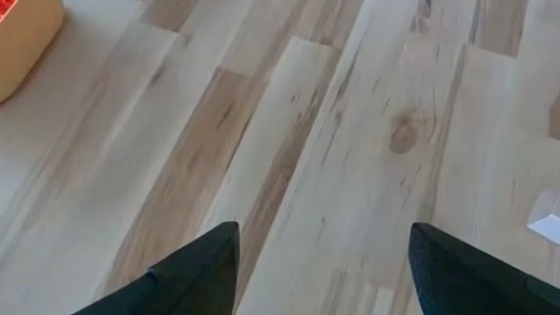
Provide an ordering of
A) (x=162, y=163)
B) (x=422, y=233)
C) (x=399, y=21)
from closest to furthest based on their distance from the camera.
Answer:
(x=422, y=233)
(x=162, y=163)
(x=399, y=21)

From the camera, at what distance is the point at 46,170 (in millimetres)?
290

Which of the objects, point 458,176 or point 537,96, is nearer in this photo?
point 458,176

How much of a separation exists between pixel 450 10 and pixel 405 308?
24.7cm

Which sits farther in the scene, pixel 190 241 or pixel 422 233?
pixel 190 241

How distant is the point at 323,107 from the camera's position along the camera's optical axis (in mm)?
304

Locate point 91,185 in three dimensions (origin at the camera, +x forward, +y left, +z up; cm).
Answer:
(28.4, 13.2, -2.0)

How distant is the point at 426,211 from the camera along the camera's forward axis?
0.267 meters

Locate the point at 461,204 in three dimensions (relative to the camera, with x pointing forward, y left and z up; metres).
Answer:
(0.268, -0.124, -0.032)

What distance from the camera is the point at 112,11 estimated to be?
1.149 ft

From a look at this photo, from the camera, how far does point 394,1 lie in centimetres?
34.5

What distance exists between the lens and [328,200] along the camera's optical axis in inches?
10.75

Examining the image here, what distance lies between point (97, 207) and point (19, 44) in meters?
0.135

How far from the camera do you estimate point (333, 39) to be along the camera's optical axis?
330mm

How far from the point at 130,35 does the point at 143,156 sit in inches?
4.46

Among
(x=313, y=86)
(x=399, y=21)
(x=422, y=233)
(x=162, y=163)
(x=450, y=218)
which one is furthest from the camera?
(x=399, y=21)

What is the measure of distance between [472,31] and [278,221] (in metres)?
0.225

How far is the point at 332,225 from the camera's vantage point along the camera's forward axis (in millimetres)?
266

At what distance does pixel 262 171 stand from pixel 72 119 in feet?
0.492

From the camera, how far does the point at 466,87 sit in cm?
30.6

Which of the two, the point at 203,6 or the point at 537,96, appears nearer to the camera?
the point at 537,96

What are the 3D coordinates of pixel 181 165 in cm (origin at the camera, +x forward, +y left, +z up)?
(28.8, 6.9, -0.6)

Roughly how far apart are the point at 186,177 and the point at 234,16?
0.148 metres
